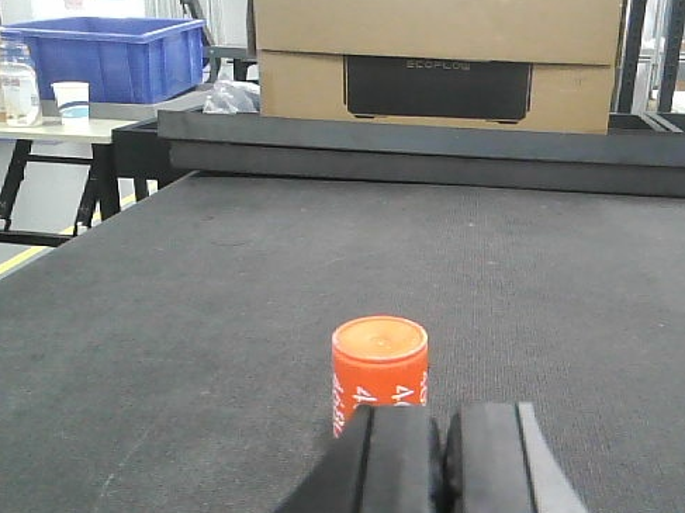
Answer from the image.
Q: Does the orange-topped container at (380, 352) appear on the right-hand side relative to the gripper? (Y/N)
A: N
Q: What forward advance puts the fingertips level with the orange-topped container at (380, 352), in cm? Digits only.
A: 18.1
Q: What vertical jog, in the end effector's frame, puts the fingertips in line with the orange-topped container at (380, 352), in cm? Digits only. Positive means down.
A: 8.9
